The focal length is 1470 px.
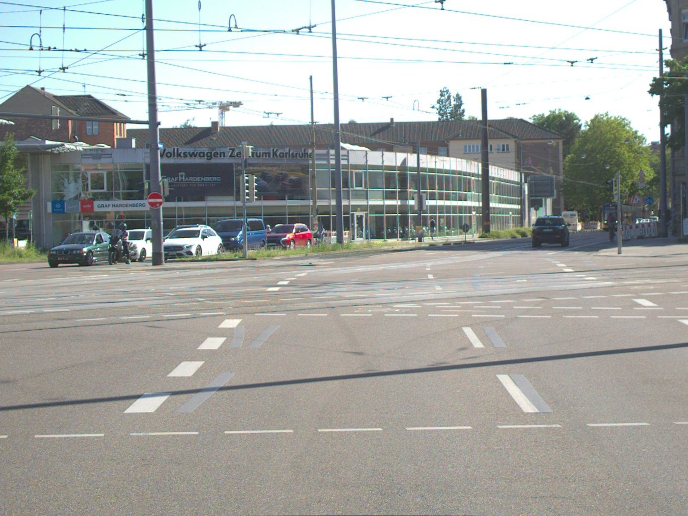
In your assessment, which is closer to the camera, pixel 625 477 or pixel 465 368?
pixel 625 477

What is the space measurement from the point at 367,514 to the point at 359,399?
18.1 feet

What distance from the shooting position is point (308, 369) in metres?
15.9

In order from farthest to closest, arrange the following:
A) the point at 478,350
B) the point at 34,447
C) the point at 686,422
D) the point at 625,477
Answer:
the point at 478,350 → the point at 686,422 → the point at 34,447 → the point at 625,477

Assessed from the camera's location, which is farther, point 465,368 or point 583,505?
point 465,368

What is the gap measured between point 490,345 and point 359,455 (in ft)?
28.6

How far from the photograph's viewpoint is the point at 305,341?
1906cm

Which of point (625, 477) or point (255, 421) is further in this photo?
point (255, 421)

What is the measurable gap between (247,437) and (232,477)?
1789mm

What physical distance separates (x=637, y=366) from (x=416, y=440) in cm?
600

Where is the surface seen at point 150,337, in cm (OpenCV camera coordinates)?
(-254, 104, 1938)

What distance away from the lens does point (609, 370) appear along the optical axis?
51.5 feet

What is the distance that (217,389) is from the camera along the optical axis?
14.2 metres

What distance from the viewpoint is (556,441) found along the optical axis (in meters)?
10.7

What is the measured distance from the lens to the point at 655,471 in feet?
31.1

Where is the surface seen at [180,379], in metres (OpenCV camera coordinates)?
(-1.65, 1.22, 14.86)

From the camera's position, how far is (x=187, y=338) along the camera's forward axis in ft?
63.7

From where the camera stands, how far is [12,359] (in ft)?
55.7

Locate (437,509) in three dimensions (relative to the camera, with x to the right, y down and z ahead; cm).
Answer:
(52, 137, 808)

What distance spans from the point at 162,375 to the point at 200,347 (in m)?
2.92

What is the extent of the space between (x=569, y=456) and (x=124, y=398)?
16.0ft

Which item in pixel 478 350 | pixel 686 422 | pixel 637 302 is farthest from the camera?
pixel 637 302

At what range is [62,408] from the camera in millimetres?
12794
